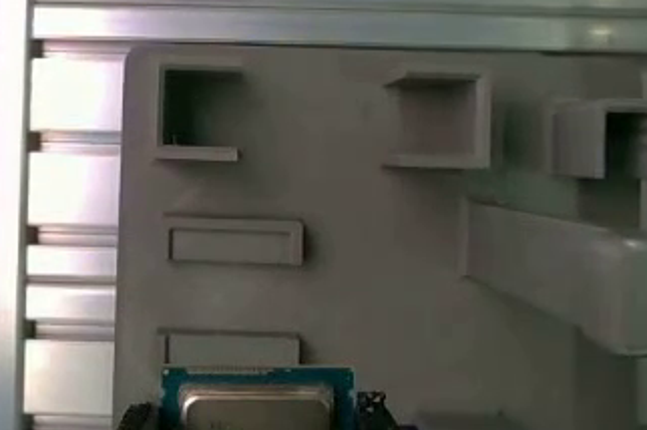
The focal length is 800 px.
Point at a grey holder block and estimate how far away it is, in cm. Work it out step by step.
Location: (609, 284)
Edge pixels: (584, 332), (601, 227)
Span in pixels = √((601 - 584)² + (332 - 227)²) = 106 px
True span ≈ 2.8 cm
Depth = focal length × true span / span in pixels = 800 × 2.8 / 106 = 21.1 cm
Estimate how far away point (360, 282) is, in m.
0.33
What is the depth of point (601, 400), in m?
0.33
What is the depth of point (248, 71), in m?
0.33
